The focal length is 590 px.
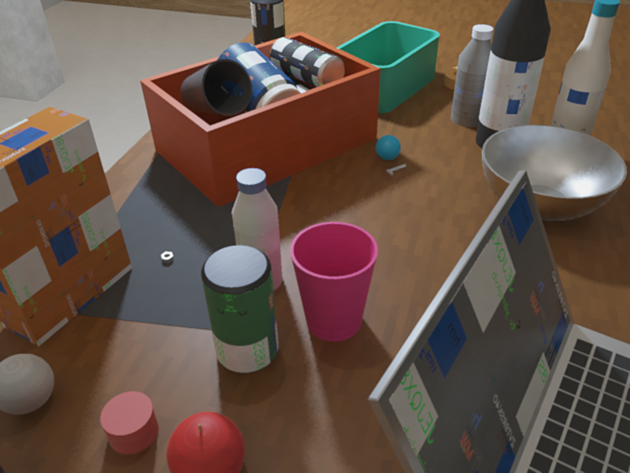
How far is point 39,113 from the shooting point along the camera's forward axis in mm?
616

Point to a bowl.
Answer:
(554, 168)

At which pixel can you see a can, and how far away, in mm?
[306, 62], 898 mm

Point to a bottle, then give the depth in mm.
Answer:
(472, 77), 942 mm

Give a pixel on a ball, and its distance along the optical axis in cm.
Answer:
(24, 383), 54.7 cm

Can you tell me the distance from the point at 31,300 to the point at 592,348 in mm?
582

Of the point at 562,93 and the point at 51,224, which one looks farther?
the point at 562,93

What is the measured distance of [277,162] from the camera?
86.1 centimetres

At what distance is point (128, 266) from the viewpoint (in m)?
0.730

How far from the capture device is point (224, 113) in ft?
2.675

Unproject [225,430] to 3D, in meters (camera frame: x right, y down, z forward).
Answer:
(-0.075, 0.162, 0.495)

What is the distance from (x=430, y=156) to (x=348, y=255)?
34.8 centimetres

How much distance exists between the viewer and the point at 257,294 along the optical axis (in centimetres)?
54.3

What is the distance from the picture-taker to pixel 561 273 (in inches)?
28.15

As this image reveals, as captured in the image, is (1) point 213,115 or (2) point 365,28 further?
(2) point 365,28

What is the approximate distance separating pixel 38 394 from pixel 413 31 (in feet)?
2.979

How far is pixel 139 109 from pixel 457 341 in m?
2.569

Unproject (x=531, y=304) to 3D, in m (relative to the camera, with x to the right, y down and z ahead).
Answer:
(0.203, 0.064, 0.556)

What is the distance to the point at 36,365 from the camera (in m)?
0.562

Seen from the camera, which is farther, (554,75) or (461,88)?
(554,75)

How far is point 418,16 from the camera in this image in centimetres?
140.9
